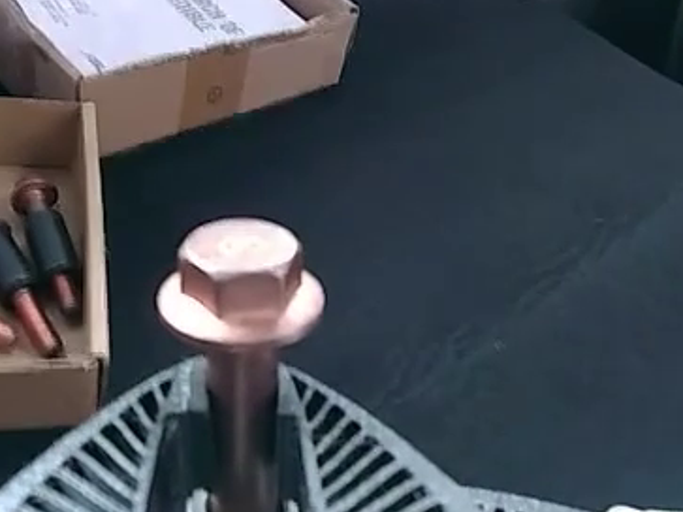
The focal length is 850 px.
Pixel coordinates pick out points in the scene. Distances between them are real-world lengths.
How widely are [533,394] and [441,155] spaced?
0.17 meters

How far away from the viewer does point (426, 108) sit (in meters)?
0.54

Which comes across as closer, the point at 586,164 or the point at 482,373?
the point at 482,373

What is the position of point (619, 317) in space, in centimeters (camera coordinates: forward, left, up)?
(43.3, -13.9, -3.1)

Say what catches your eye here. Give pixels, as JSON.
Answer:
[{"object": "bolt", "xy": [243, 296]}]

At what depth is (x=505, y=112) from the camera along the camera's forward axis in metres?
0.55

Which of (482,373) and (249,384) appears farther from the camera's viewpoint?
(482,373)

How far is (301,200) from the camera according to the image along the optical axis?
44.3cm

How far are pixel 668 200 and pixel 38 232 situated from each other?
36.4 centimetres

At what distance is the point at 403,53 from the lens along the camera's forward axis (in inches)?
22.84

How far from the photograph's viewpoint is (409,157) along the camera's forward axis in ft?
1.62

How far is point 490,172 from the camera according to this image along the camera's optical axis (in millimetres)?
500

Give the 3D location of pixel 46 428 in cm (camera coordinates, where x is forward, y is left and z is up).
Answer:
(30.5, 10.7, -6.2)

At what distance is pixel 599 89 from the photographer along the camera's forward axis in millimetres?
600

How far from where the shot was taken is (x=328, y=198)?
1.474 ft

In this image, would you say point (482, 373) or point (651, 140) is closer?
point (482, 373)

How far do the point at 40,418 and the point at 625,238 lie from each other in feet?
1.08

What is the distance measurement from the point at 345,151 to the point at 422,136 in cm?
5.5
